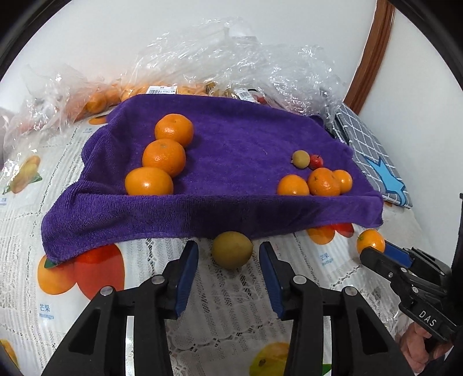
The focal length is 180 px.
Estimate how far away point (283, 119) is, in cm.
28.5
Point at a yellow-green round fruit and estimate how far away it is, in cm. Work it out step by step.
Location: (232, 250)
Edges: (211, 250), (252, 250)
Apparent span = 252 - 211 = 41 px
True span ≈ 2.7 cm
Distance = focal length · true span / apparent span = 180 · 2.7 / 41 = 11.9 cm
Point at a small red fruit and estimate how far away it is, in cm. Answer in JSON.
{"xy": [317, 159], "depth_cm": 22.0}
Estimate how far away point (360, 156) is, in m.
0.297
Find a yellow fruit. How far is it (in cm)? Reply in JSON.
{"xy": [275, 350], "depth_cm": 8.6}
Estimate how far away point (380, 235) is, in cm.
12.7
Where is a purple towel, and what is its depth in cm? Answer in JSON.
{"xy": [242, 148], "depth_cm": 21.8}
